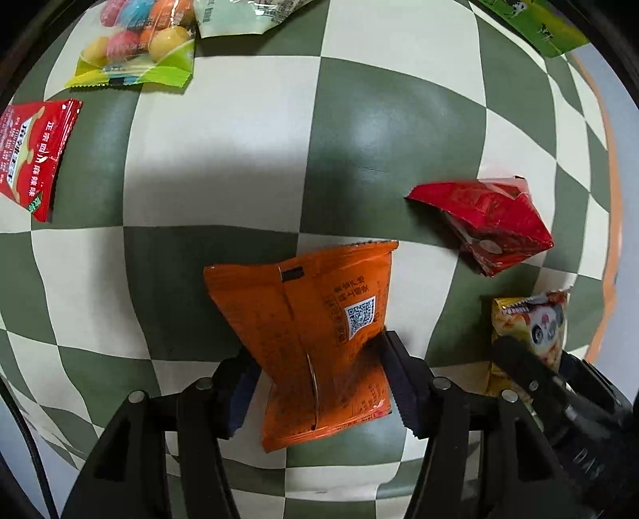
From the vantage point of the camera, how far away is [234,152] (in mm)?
77

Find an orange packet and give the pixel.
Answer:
(312, 339)

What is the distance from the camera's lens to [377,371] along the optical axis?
107 millimetres

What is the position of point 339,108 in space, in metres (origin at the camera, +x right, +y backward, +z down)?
(0.008, -0.077, -0.060)

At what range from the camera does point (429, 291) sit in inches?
4.12

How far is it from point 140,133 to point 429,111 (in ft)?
0.386

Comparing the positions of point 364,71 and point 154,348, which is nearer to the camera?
point 364,71

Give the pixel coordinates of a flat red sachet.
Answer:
[31, 156]

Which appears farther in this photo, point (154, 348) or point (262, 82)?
point (154, 348)

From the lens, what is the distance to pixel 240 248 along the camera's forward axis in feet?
0.296

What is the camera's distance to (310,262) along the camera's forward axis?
88 mm

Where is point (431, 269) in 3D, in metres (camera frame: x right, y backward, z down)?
(0.050, -0.102, -0.001)

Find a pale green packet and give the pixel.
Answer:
(239, 15)

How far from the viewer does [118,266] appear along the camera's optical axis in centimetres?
8.2

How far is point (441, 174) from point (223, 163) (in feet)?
0.282

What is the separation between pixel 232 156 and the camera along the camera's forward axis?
3.04 inches

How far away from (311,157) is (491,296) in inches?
4.55

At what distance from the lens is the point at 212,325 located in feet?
0.317

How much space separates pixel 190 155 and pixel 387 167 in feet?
0.245
